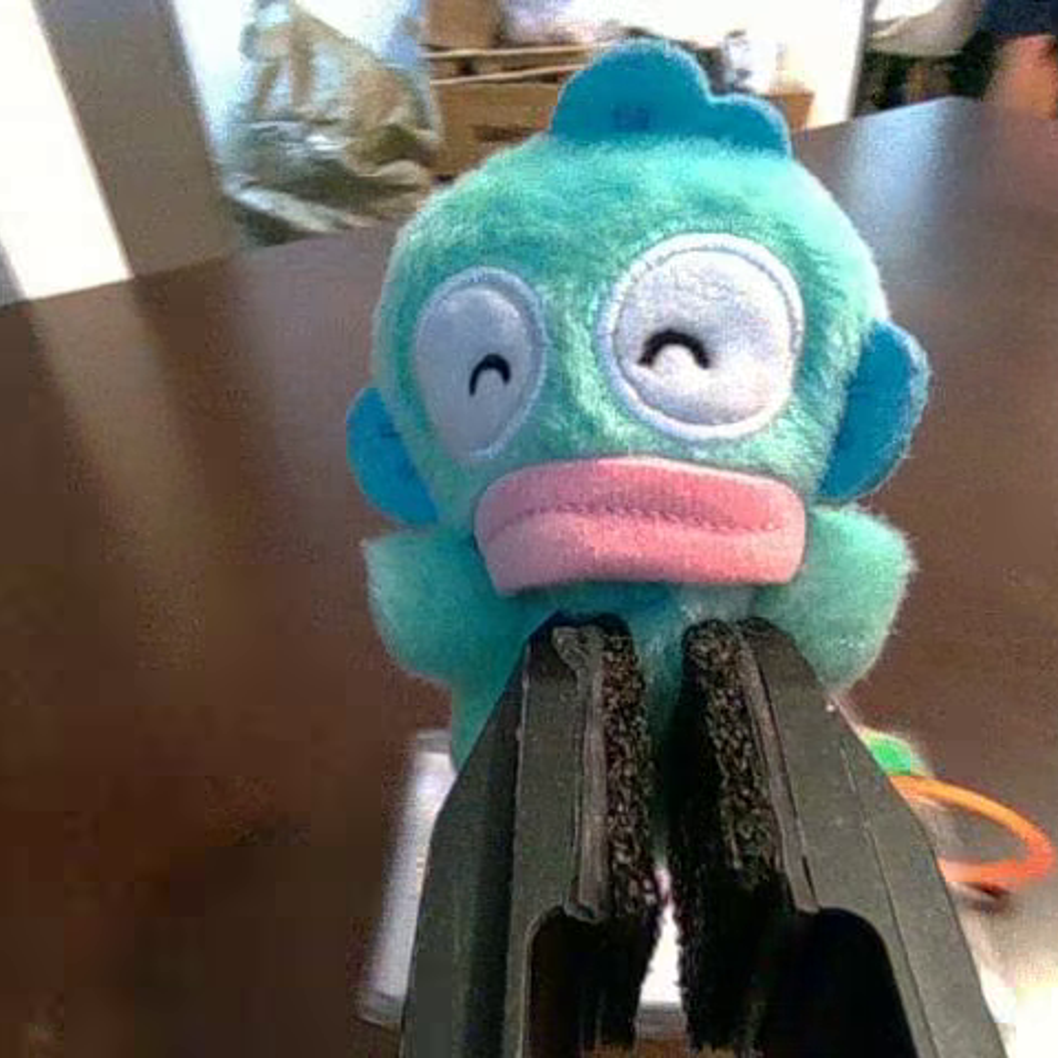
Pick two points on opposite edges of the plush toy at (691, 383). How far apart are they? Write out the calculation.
True size: about 7.6 cm
Edges: (348, 436), (919, 348)
Apparent size = sqrt((919 - 348)^2 + (436 - 348)^2) = 578 px
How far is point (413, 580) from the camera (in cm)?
10.8
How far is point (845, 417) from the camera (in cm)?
10.6
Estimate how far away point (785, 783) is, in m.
0.072
